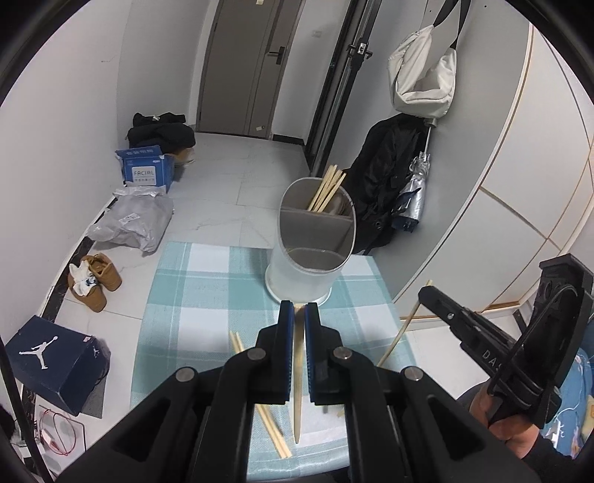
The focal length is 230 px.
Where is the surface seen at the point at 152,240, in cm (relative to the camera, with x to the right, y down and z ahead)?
(-58.9, -5.4, 79.9)

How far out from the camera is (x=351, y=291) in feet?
1.360

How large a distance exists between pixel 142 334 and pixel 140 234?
67.3cm

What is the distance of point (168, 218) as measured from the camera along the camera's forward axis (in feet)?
3.215

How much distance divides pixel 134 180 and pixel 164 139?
32.3cm

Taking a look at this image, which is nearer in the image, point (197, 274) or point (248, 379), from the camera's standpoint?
point (248, 379)

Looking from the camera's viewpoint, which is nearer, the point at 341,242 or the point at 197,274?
the point at 341,242

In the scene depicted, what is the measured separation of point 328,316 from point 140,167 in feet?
4.113

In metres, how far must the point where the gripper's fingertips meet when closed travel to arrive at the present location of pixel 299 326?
0.011

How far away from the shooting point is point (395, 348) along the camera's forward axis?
34.3cm

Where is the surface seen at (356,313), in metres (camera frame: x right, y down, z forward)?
(0.105, 0.104, 0.382)

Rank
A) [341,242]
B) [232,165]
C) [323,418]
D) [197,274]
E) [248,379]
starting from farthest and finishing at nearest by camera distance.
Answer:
[232,165] → [197,274] → [341,242] → [323,418] → [248,379]

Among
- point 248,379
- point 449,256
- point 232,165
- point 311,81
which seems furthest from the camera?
point 311,81

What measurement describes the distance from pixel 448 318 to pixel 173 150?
1.330 metres

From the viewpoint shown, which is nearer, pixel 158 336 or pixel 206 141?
pixel 158 336

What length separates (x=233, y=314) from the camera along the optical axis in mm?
327

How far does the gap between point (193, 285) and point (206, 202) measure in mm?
988

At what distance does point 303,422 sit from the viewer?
23.7cm

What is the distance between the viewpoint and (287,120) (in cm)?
216.0

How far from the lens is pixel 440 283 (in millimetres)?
625

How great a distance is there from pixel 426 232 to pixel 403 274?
0.487 feet

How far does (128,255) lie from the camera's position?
80.9 cm

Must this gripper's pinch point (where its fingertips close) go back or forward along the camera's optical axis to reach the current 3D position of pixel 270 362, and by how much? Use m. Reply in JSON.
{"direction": "back", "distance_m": 0.056}

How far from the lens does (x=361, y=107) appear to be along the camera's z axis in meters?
0.933

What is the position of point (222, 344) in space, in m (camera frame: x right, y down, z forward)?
(-0.103, 0.126, 0.290)

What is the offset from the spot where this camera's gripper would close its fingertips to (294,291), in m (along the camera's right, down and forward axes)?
(-0.004, 0.019, 0.195)

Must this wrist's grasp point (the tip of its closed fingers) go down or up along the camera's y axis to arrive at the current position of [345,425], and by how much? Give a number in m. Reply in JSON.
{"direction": "down", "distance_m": 0.197}
